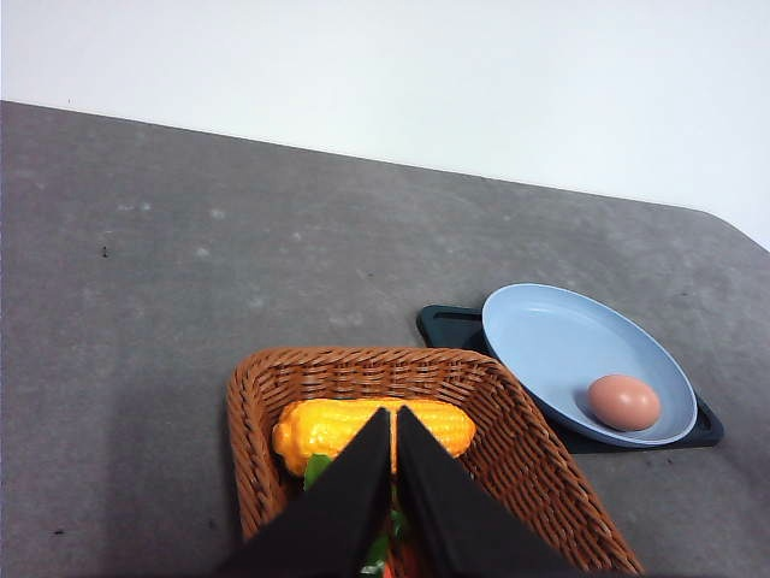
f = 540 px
How long would a straight line from the yellow corn cob at 314,426 to the egg at 621,400 be? Roughly is fine. Tell me briefly. Answer: Roughly 10 in in a straight line.
Please identify which of the egg and the yellow corn cob is nearest the camera. Tell me briefly. Answer: The yellow corn cob, by the look of it.
Edge to edge, how wide is the egg? Roughly is fine. Answer in a sentence. Answer: It's about 2 in across.
